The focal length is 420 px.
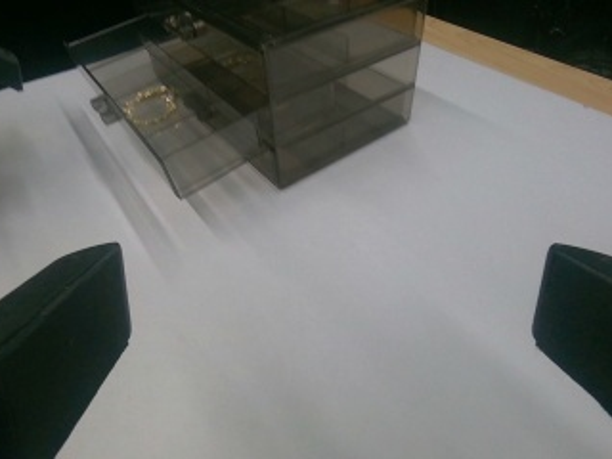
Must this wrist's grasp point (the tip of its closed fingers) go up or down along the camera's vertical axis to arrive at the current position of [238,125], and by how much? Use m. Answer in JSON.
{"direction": "up", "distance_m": 0.072}

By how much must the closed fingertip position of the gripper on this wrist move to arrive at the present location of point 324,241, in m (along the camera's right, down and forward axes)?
(0.008, 0.002, 0.157)

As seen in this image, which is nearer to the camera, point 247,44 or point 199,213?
point 247,44

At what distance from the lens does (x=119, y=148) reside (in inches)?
13.88

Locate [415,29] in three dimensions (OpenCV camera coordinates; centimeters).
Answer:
(7.8, -14.2, 29.8)

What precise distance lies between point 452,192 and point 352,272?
0.10 meters

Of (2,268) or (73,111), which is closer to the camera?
(2,268)

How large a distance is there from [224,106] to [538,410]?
0.885 feet

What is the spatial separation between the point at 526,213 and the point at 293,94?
171mm

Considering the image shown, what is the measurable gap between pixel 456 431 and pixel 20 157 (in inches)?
15.32

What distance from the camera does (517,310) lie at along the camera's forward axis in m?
0.23

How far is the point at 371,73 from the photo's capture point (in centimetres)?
29.5

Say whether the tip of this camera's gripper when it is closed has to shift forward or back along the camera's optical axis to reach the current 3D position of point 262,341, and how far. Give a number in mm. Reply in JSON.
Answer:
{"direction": "forward", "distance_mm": 110}

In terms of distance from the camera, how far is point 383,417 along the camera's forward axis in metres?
0.19

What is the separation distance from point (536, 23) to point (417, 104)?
22.2 cm

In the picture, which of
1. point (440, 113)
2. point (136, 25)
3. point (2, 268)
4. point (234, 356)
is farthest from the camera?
point (136, 25)

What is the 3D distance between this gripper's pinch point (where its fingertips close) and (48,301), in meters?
0.07

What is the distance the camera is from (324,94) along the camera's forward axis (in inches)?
11.00

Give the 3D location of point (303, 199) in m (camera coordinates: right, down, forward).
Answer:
(-0.002, -0.021, 0.298)

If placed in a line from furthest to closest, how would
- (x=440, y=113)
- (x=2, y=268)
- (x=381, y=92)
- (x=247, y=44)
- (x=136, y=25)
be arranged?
1. (x=136, y=25)
2. (x=440, y=113)
3. (x=381, y=92)
4. (x=2, y=268)
5. (x=247, y=44)

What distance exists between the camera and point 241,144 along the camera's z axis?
268mm

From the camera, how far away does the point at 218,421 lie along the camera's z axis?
0.20m

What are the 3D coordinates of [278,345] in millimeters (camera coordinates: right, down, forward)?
(-15, 62, 221)

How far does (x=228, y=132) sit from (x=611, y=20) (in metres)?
0.41

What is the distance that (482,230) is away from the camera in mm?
271

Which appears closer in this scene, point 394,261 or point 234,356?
point 234,356

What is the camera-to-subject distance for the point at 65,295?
0.07 meters
